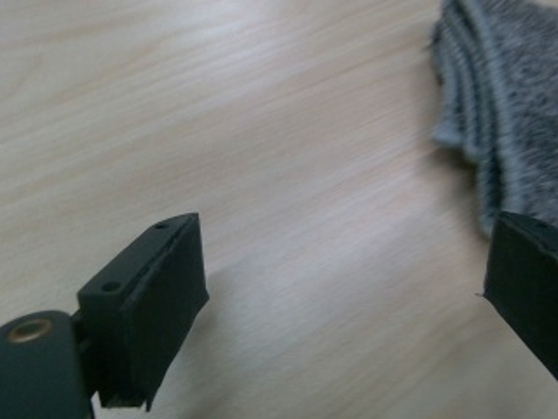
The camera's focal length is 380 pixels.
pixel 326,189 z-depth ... 134 mm
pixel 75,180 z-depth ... 134 mm
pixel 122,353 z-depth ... 65 mm
